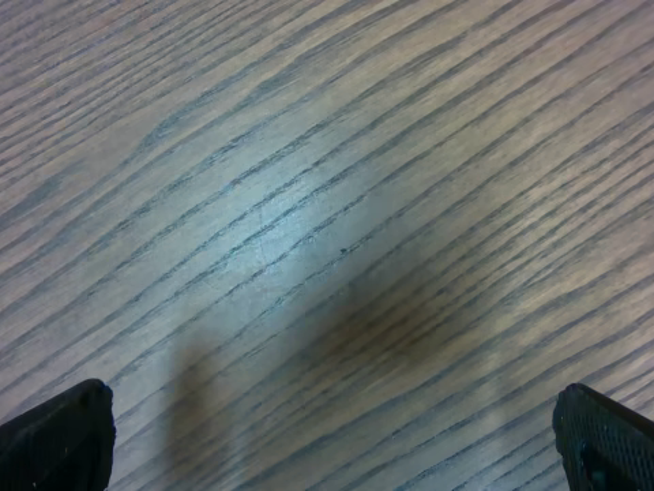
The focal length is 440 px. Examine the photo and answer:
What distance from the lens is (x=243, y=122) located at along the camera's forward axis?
0.15 m

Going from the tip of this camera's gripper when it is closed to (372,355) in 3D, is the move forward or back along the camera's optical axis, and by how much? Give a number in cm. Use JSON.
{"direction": "forward", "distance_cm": 5.2}

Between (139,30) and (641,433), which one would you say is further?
(139,30)

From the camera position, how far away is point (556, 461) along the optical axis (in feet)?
0.47

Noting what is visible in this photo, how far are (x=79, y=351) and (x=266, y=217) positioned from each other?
76mm

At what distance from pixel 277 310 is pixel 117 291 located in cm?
5.4

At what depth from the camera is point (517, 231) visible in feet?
0.49

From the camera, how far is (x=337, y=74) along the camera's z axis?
0.507 feet

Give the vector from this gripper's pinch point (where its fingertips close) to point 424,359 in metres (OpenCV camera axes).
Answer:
(0.029, 0.003, 0.051)

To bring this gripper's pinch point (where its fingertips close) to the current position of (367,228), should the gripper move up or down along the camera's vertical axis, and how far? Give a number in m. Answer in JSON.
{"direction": "up", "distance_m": 0.040}

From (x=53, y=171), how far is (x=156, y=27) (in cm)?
6.1

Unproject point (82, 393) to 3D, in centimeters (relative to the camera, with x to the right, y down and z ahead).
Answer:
(-4.6, 2.8, 8.5)

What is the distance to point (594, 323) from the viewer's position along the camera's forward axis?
146 millimetres

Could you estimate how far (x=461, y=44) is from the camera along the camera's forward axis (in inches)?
6.08

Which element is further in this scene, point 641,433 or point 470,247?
point 470,247

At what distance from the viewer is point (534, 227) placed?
149 millimetres

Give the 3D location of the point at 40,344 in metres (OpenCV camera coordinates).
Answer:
(-0.095, 0.033, 0.149)

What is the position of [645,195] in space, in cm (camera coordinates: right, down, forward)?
(11.1, -1.7, 14.9)

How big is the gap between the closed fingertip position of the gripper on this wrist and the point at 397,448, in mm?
62

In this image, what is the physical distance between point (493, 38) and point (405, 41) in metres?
0.03

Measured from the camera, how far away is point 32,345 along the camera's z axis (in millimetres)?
150

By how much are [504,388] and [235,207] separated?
109 millimetres

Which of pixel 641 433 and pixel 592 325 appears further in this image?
pixel 592 325

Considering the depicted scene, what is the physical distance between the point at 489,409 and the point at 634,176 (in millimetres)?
95

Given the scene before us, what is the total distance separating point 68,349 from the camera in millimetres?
149
